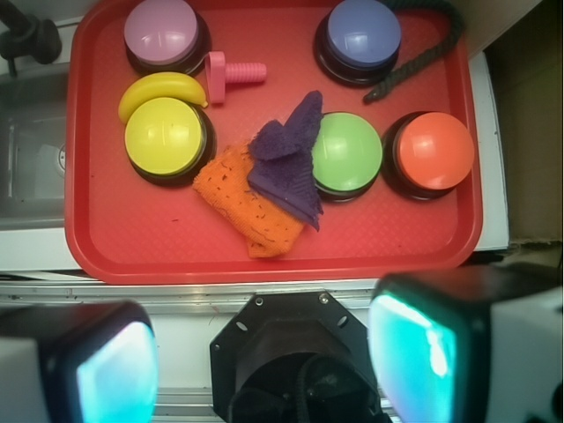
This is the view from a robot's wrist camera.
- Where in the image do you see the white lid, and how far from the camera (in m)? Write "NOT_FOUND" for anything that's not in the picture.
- NOT_FOUND
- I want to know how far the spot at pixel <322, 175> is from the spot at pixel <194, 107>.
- 0.135m
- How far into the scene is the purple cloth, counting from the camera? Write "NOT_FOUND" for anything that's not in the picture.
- 0.245m
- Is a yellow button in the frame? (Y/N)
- Y
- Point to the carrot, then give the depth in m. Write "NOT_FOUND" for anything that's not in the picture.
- NOT_FOUND
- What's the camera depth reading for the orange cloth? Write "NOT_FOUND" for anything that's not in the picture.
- 0.251m
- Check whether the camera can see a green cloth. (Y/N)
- N
